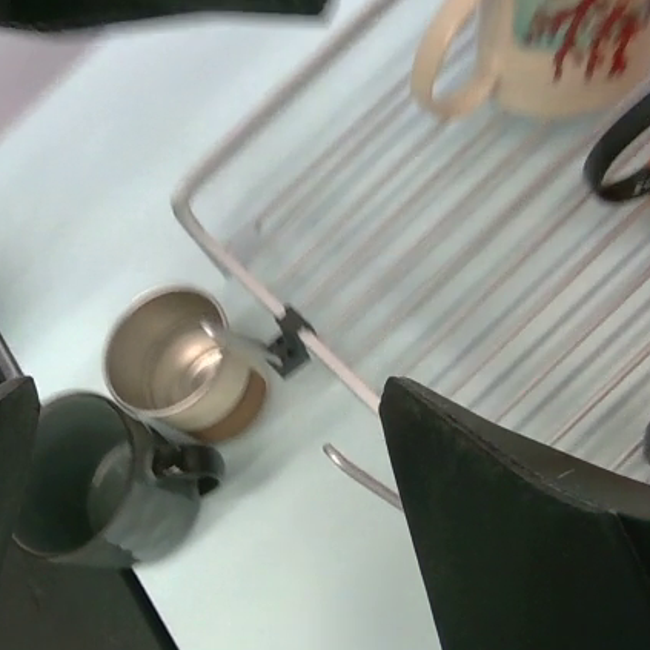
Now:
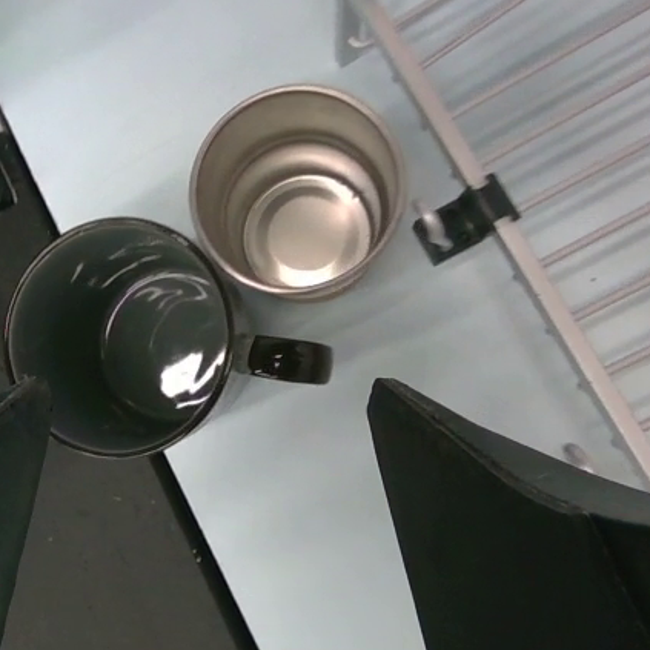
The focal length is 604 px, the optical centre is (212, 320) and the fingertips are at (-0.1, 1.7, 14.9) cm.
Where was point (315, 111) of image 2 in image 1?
[174, 308]
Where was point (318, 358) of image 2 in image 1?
[204, 454]
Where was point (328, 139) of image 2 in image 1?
[190, 325]
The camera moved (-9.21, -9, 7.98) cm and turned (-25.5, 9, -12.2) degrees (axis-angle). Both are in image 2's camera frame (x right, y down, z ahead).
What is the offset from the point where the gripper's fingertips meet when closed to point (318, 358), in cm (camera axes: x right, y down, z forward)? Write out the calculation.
Same point in image 1: (204, 454)
Lens distortion: small
Corrected for the turn = (204, 454) rotated by (25.5, -9, 12.2) degrees = (108, 167)
Shift in x = 108 - 318 = -210 px
Pixels from centre = 108 - 212 = -104 px
Depth = (focal length × move right - pixels from centre × move ahead) / shift = (604 × (-9.21) - (-104) × 7.98) / (-210) = (-5562.84 - (-829.92)) / (-210) = -4732.92 / (-210) = 22.5 cm
Right of the camera = (x - centre x) × depth / focal length = (318 - 212) × 22.5 / 604 = 3.9 cm
Down from the camera = (y - centre y) × depth / focal length = (358 - 320) × 22.5 / 604 = 1.4 cm
Offset = (right, down, depth) - fingertips = (3.9, 1.4, 22.5) - (-0.1, 1.7, 14.9) = (4.0, -0.3, 7.6) cm
Between the fingers? no
